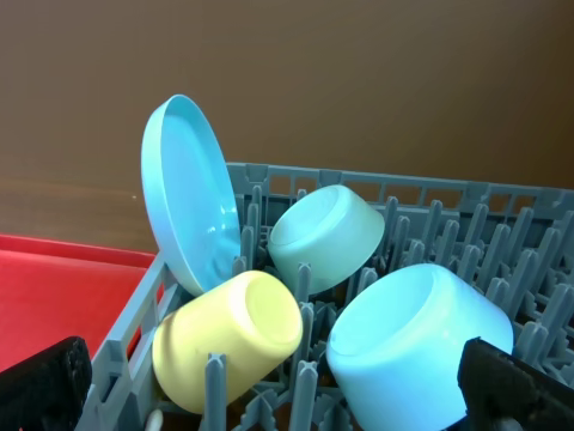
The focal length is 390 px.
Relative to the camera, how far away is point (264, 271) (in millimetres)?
403

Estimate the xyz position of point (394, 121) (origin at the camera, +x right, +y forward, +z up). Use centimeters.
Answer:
(15.5, 56.7, 13.6)

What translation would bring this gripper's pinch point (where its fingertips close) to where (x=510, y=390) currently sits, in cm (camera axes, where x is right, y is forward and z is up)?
(4.7, -1.8, 0.0)

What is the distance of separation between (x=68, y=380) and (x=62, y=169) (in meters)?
0.650

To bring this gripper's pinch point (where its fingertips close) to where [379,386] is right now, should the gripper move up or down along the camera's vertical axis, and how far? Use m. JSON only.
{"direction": "down", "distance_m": 0.060}

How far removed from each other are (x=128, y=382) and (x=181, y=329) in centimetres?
4.1

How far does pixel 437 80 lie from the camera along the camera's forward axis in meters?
0.538

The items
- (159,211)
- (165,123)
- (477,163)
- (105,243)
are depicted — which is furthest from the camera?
(477,163)

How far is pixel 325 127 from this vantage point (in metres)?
0.577

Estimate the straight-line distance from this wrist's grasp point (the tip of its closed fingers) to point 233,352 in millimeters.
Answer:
135

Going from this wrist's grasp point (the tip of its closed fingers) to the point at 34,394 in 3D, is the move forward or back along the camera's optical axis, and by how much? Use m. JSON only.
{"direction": "back", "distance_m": 0.023}

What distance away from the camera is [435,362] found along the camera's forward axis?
20.5cm

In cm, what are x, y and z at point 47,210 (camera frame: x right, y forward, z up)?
(-35.4, 55.8, 0.8)

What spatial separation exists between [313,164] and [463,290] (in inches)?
15.77

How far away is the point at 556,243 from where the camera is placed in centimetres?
42.8

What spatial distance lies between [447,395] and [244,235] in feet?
0.788

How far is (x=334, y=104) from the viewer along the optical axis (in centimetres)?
56.2

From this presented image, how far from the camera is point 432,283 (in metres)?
0.232

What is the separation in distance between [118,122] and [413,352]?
0.551 m

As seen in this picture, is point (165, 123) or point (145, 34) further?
point (145, 34)

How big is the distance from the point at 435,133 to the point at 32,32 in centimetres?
60.2

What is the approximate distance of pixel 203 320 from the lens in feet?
0.762

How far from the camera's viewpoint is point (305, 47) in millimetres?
530

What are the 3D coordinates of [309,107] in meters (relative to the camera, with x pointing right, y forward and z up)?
(0.032, 0.566, 0.158)

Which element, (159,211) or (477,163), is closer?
(159,211)

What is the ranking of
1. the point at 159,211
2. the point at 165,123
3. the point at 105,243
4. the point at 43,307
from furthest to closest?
the point at 105,243 → the point at 43,307 → the point at 165,123 → the point at 159,211

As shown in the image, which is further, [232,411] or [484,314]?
[232,411]
